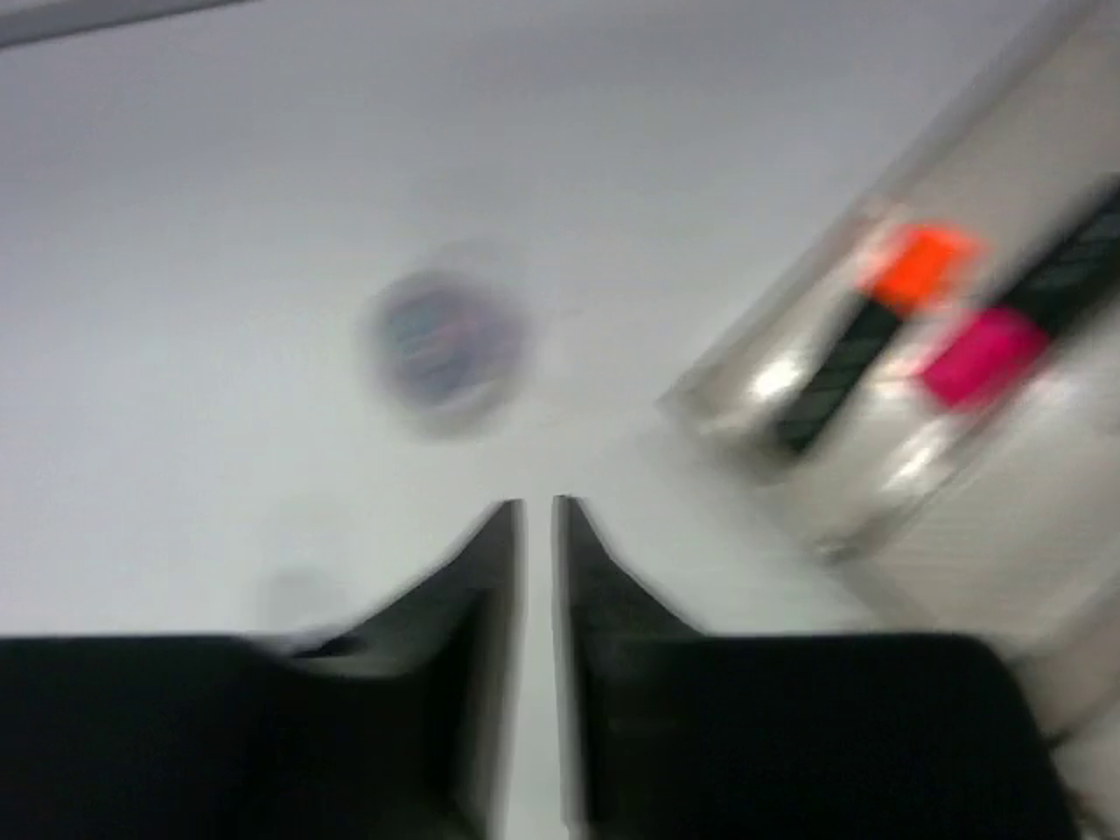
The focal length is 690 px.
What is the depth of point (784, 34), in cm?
31.1
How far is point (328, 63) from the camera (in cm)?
38.2
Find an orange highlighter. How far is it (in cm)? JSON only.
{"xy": [923, 272], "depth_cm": 26.6}
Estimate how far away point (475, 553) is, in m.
0.11
